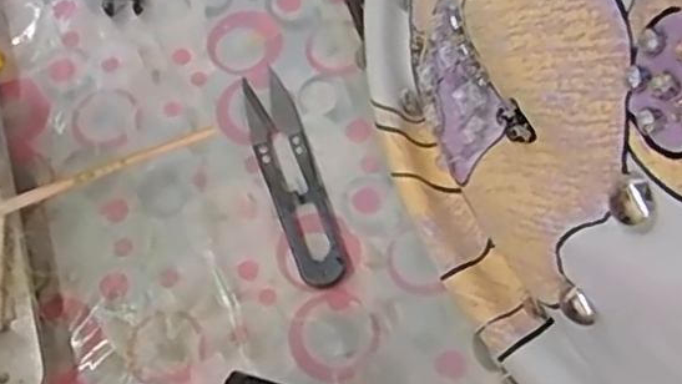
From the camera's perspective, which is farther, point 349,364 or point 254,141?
point 254,141

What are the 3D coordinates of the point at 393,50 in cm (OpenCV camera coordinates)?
(2.2, -5.8, 31.6)

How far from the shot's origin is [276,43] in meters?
0.36

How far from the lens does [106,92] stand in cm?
34.8

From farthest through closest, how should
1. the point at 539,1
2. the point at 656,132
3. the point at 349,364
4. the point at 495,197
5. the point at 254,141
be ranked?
1. the point at 254,141
2. the point at 349,364
3. the point at 495,197
4. the point at 539,1
5. the point at 656,132

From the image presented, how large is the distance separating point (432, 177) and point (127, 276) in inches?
5.22

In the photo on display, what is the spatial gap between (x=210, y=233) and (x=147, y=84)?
78 millimetres

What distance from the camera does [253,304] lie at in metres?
0.31

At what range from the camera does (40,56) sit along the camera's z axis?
1.161ft

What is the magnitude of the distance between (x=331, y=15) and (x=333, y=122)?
55 mm

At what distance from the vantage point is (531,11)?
215 millimetres

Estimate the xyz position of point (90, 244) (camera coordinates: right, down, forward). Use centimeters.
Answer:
(-10.6, 2.2, 32.4)

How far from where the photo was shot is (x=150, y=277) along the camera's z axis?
12.53 inches

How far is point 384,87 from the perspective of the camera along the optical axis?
0.32 meters

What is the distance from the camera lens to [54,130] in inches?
13.47

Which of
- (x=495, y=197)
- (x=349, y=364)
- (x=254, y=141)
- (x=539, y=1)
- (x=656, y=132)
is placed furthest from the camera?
(x=254, y=141)

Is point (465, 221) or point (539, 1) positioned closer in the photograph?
point (539, 1)

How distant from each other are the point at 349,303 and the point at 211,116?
0.11 meters

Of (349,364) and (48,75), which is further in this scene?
(48,75)

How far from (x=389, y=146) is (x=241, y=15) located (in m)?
0.11

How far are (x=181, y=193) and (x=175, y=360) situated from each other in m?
0.07

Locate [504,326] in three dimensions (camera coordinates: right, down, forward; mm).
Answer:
(61, 50, 287)

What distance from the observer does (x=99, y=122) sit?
34.3 cm
